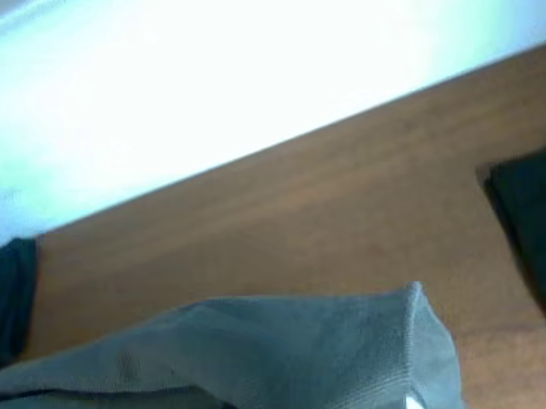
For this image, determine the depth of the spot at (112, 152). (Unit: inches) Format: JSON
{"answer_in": 32.5}
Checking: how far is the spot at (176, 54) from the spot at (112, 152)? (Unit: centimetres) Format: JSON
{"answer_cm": 22.7}
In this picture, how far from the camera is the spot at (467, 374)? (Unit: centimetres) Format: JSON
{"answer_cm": 53.9}
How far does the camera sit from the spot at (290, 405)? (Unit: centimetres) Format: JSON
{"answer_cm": 7.5}
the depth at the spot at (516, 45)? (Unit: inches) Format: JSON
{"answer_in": 29.6}
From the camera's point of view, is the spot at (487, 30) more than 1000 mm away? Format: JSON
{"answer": false}
